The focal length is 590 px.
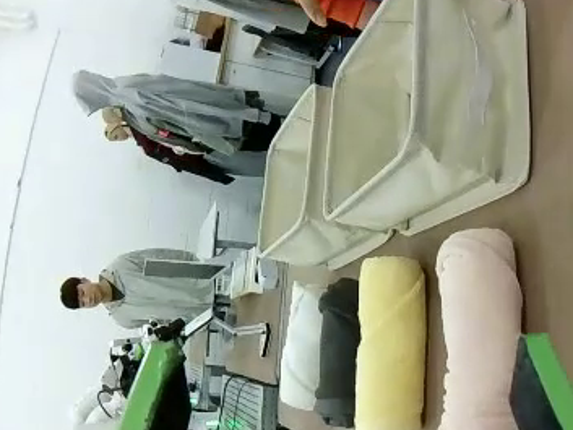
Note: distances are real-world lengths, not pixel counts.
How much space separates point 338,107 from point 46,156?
4681mm

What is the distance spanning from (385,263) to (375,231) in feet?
0.472

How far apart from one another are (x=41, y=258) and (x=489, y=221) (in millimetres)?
4888

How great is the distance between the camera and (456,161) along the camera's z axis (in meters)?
0.508

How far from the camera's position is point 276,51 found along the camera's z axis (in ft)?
13.179

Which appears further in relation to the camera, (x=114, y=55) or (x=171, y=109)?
(x=114, y=55)

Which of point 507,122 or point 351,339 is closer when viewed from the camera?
point 507,122

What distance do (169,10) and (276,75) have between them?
1573 millimetres

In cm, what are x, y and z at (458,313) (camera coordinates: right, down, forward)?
(14.8, 8.7, 49.1)

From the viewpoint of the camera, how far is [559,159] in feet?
1.587

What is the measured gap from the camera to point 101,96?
9.089 feet

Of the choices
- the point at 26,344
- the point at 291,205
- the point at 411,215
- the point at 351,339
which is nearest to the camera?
the point at 411,215

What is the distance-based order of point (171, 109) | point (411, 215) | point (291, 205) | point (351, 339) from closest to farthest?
1. point (411, 215)
2. point (351, 339)
3. point (291, 205)
4. point (171, 109)

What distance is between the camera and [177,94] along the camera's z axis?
2771 mm

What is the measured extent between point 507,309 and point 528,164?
0.139 metres

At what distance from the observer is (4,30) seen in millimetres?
4749

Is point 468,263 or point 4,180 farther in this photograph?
point 4,180

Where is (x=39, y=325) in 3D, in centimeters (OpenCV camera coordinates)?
(-215.5, 95.0, 476.1)

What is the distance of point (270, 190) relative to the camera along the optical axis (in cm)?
106.8

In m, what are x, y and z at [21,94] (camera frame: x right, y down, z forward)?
(-2.379, -1.040, 4.826)

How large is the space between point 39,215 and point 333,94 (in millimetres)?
4639

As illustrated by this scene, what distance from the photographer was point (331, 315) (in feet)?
2.681

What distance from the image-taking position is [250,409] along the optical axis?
2.306 metres
